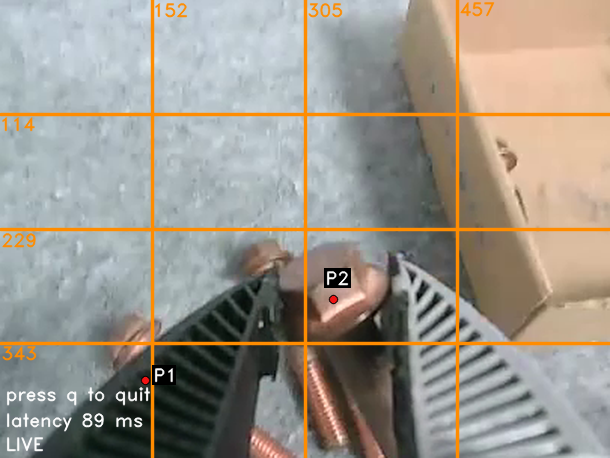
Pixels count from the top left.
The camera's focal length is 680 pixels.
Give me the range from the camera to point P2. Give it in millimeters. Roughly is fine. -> I'd estimate 114 mm.
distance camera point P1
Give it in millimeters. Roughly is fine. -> 101 mm or so.
